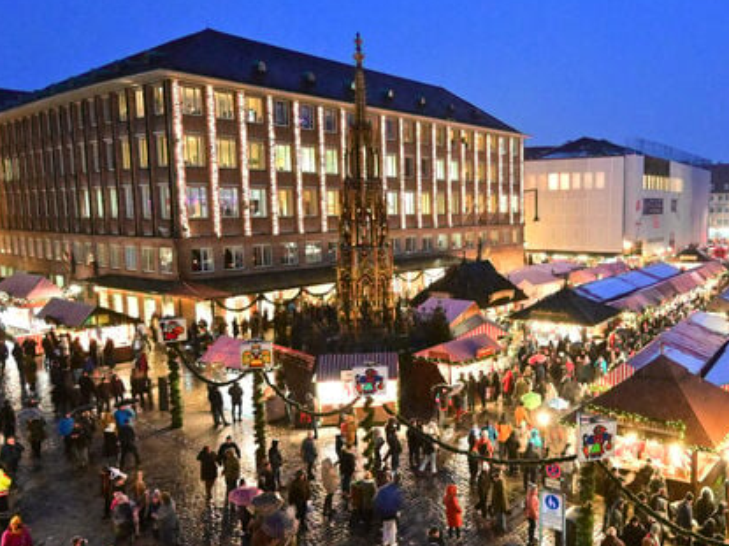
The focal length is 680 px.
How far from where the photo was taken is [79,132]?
44.1 metres

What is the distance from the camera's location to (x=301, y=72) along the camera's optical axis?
146 feet

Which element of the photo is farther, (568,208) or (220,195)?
(568,208)

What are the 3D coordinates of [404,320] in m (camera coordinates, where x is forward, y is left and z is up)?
(25.41, -1.70, -1.79)

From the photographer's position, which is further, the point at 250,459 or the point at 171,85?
the point at 171,85

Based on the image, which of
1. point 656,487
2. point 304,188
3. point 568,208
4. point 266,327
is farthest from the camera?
point 568,208

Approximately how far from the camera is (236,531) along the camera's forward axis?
14.7 m

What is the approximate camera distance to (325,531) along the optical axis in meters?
14.5

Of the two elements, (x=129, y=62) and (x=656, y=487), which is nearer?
(x=656, y=487)

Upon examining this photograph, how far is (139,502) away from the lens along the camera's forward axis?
48.8 ft

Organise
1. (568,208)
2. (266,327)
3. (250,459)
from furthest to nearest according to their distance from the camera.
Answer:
(568,208) > (266,327) > (250,459)

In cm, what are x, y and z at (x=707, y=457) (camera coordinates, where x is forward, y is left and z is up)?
(1403, -781, -423)

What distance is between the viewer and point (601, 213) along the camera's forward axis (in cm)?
6240

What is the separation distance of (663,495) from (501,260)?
44638mm

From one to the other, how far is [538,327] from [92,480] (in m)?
16.1

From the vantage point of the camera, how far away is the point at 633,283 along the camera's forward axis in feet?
98.8

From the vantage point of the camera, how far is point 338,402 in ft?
68.8

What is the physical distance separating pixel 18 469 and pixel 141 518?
18.3ft

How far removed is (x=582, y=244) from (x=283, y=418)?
160 feet

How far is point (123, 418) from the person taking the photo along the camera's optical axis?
18705 mm

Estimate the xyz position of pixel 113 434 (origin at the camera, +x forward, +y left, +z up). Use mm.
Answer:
(18753, 6005, -4107)

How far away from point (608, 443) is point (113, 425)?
13728 mm

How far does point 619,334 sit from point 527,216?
41103mm
